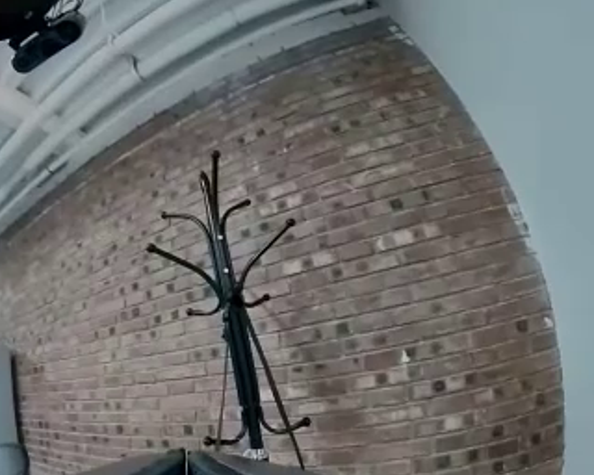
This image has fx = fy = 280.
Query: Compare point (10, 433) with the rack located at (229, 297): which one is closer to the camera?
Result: Of point (10, 433) and the rack located at (229, 297), the lower depth value goes to the rack located at (229, 297).
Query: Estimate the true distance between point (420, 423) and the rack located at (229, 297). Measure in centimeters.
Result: The vector from point (420, 423) to the rack located at (229, 297) has a length of 70.5 cm.
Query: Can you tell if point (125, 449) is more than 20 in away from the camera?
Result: Yes.
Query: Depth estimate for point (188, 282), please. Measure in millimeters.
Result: Point (188, 282) appears at a camera distance of 1026 mm.
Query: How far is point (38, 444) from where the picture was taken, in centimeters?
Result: The distance between the lens and point (38, 444) is 83.9 cm.
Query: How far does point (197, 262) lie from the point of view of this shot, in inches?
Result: The distance from the camera to point (197, 262) is 41.3 in.
